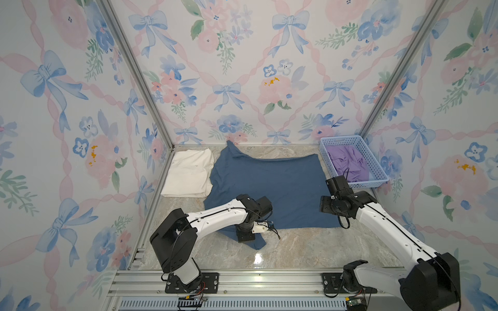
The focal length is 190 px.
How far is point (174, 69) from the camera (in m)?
0.901
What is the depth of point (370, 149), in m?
1.113
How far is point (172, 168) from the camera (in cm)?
108.3
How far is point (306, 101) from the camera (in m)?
1.032
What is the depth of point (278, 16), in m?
0.754
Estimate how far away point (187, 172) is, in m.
1.091
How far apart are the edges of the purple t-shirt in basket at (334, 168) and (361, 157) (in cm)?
20.7
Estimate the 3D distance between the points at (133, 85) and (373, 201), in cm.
107.7
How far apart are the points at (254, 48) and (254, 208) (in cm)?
68.5
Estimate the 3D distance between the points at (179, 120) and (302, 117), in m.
0.708
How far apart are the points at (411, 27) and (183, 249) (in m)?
1.135
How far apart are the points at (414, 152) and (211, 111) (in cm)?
98.1
